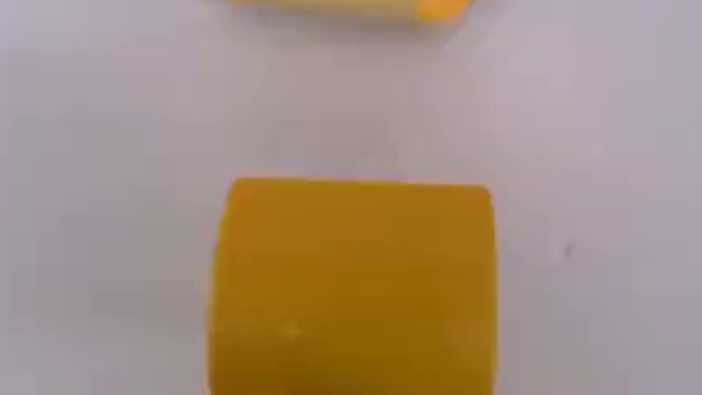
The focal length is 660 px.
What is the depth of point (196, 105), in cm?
15.0
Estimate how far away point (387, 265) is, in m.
0.07
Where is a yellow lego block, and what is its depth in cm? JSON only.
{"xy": [353, 319], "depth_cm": 6.9}
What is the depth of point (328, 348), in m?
0.07
